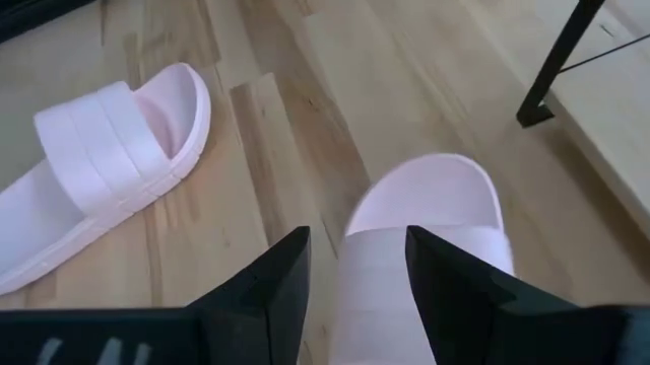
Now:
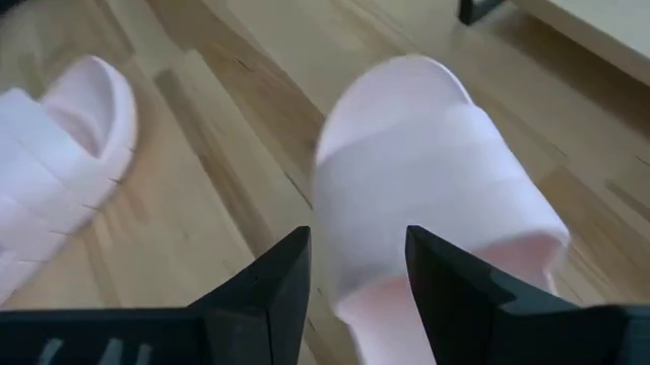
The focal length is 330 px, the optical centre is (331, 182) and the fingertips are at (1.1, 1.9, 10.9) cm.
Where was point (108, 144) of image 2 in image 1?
[182, 148]
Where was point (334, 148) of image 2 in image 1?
[365, 228]
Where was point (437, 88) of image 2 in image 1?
[473, 197]
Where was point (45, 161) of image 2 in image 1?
[132, 156]
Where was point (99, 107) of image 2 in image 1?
[182, 112]
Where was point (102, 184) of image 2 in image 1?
[170, 180]
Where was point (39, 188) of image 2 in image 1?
[123, 176]
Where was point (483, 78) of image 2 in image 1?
[522, 183]
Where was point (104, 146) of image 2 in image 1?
[178, 150]
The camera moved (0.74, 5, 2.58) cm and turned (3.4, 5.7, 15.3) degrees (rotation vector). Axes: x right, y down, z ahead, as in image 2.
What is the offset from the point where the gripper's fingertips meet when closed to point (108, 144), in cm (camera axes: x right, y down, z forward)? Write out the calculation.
In image 1: (182, 148)
Lens distortion: small
With the camera's turn undone = (182, 148) rotated by (-3.4, -5.7, -15.3) degrees = (140, 213)
Disparity in y = 213 - 144 = 69 px
Pixels from centre = 213 - 182 = 31 px
Depth = (focal length * move down - pixels from centre * move ahead) / disparity = (330 * 5 - 31 * 2.58) / 69 = (1650 - 79.98) / 69 = 1570.02 / 69 = 22.8 cm
Right of the camera: about -15.7 cm
Down from the camera: about -2.7 cm
From the fingertips = (right, down, depth) - fingertips = (-15.7, -2.7, 22.8) - (1.1, 1.9, 10.9) = (-16.8, -4.6, 11.9) cm
Between the fingers? no
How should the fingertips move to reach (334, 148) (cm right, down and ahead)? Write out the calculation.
In image 1: (365, 228)
Lens distortion: small
With the camera's turn undone = (365, 228) rotated by (-3.4, -5.7, -15.3) degrees = (346, 241)
Disparity in y = 241 - 148 = 93 px
Pixels from centre = 241 - 182 = 59 px
Depth = (focal length * move down - pixels from centre * move ahead) / disparity = (330 * 5 - 59 * 2.58) / 93 = (1650 - 152.22) / 93 = 1497.78 / 93 = 16.1 cm
Right of the camera = (x - centre x) * depth / focal length = (334 - 331) * 16.1 / 330 = 0.1 cm
Down from the camera = (y - centre y) * depth / focal length = (148 - 182) * 16.1 / 330 = -1.7 cm
From the fingertips = (right, down, depth) - fingertips = (0.1, -1.7, 16.1) - (1.1, 1.9, 10.9) = (-1.0, -3.6, 5.2) cm
Between the fingers? no
